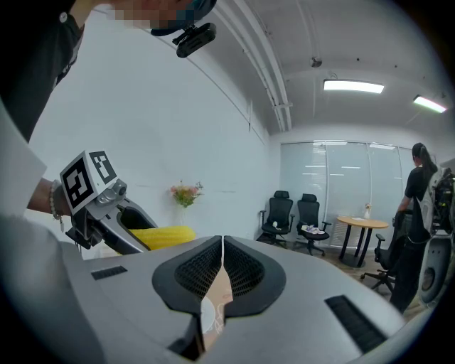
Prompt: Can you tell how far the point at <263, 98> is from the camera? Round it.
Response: Approx. 2.10 meters.

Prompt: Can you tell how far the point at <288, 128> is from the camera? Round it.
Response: Approx. 2.23 meters.

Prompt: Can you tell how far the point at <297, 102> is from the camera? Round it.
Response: Approx. 2.07 meters.

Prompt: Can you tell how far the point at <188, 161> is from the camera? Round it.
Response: Approx. 0.74 meters.

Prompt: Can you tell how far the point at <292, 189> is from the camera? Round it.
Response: Approx. 2.20 meters.

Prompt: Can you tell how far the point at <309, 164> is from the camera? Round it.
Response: Approx. 2.03 meters.

